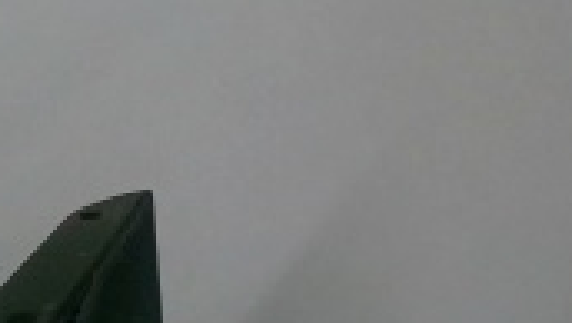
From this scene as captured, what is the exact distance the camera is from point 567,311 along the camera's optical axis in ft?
0.518

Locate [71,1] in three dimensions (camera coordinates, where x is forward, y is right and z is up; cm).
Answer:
(18.7, -5.3, 3.9)

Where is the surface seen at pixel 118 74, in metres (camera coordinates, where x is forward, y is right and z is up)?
(0.177, -0.040, 0.020)

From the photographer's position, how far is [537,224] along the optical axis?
169mm

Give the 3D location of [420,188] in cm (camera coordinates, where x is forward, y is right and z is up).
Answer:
(17.1, 3.2, -0.7)

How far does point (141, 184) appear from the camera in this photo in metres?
0.161

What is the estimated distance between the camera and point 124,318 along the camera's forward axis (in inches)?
3.35

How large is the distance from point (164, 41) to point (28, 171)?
0.048 m

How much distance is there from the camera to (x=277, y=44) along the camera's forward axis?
0.189 m

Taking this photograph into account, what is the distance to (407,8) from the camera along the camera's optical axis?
20.2 cm

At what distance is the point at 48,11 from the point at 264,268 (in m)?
0.086

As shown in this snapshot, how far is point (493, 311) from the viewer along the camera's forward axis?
15.6 cm

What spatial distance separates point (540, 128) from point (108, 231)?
133 mm

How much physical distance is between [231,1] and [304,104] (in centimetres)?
3.7

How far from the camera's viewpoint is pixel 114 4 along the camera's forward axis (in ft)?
0.620

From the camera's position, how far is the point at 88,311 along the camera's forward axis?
7.3 cm
